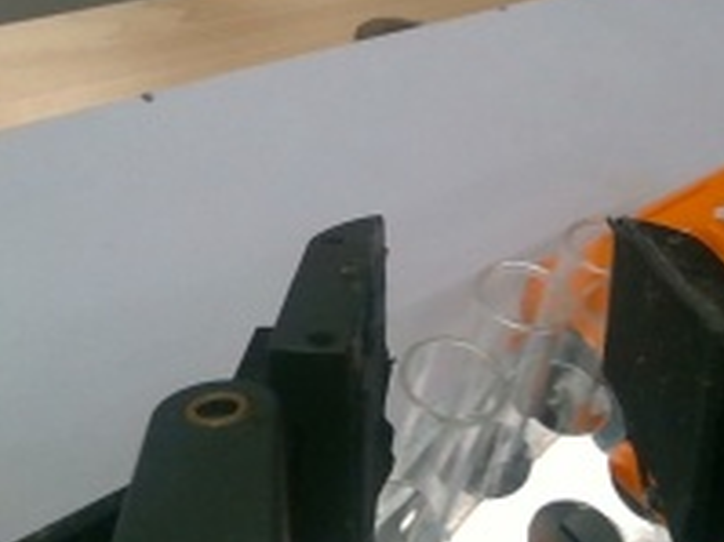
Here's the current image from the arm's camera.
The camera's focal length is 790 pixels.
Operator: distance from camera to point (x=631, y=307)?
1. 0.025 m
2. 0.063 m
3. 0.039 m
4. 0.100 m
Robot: 4.
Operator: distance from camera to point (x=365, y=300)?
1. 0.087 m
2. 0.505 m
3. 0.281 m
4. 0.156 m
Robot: 1.
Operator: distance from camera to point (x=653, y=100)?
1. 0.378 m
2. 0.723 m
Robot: 1.
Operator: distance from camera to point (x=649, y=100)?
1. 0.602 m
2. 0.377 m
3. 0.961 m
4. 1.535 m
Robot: 2.
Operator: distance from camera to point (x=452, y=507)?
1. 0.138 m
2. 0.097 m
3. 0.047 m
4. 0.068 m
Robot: 1.
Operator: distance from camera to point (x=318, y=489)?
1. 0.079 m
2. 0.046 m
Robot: 1.
